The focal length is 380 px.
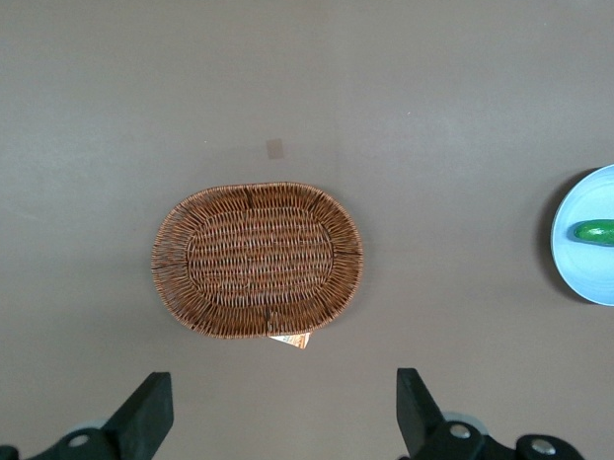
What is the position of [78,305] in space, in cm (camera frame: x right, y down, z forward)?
(-35.1, 11.6, 58.5)

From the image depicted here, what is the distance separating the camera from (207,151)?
56.6 centimetres

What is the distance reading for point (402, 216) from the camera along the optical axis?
585 mm

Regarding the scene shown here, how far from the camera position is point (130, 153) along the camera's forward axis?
564mm

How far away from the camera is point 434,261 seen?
0.592 meters

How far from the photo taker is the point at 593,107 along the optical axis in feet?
1.871

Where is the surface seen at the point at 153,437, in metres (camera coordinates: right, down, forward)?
(-0.049, 0.066, 0.120)

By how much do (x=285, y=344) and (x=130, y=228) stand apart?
29.6cm

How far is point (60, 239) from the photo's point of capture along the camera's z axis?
1.884ft

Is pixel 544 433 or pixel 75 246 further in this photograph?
pixel 544 433

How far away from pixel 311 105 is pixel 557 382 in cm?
59.3

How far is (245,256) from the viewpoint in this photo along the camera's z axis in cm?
57.7

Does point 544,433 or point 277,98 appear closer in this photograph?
point 277,98

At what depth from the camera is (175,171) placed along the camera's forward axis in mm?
568

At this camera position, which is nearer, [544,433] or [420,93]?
[420,93]

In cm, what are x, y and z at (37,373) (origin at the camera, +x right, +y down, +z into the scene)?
(-42.2, 22.5, 59.5)

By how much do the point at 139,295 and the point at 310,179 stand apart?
317mm

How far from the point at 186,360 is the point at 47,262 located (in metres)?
0.256

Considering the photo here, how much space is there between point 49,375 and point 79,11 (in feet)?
1.787

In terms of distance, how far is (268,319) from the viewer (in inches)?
22.57

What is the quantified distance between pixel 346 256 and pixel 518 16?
427 mm
